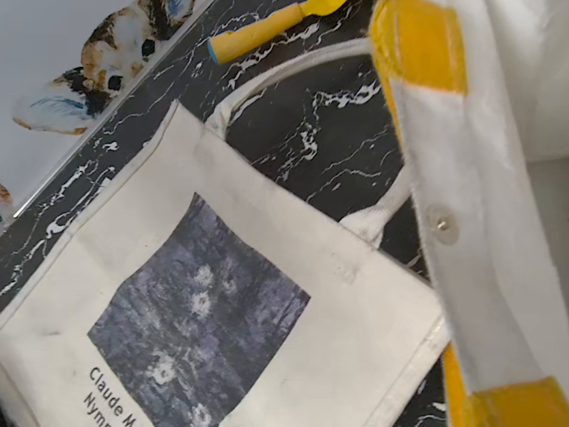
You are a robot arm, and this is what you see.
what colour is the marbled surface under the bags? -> Black with white veins
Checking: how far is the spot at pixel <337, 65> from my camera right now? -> Close to 47.8 centimetres.
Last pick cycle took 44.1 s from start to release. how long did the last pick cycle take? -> 44.1 s
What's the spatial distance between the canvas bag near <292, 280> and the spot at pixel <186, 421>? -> I'd say 13.9 centimetres.
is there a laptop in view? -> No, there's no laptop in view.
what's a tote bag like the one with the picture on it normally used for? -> It's used for carrying things like shopping or books.
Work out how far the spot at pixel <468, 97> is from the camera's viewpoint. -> Close to 17.5 centimetres.
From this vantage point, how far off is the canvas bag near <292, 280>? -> 34.2 centimetres, roughly.
